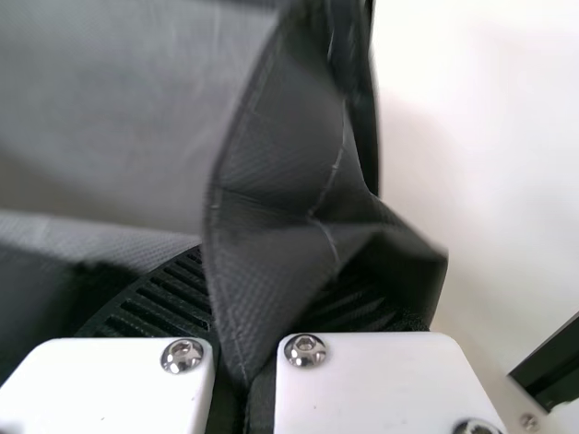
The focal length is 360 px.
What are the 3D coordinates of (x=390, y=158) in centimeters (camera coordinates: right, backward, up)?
(10.2, -36.5, 6.0)

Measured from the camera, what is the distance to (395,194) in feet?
1.241

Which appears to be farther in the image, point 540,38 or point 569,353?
point 569,353

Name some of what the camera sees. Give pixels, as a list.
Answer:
- bag (280, 171)

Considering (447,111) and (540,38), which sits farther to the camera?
(447,111)

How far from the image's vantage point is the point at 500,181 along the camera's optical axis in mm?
270

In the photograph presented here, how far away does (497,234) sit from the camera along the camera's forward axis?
289 mm

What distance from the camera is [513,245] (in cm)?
28.1

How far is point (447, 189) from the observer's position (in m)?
0.317

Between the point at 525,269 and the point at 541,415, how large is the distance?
148mm

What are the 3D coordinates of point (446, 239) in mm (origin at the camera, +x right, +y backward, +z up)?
(148, -339, -21)

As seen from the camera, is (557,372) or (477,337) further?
(477,337)

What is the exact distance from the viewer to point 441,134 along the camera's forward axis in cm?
30.1

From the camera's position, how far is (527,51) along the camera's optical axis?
0.724ft

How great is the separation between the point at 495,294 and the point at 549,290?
1.94 inches

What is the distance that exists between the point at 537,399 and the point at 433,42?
1.042ft

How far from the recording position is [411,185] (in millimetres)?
354

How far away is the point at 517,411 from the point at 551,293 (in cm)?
13.1
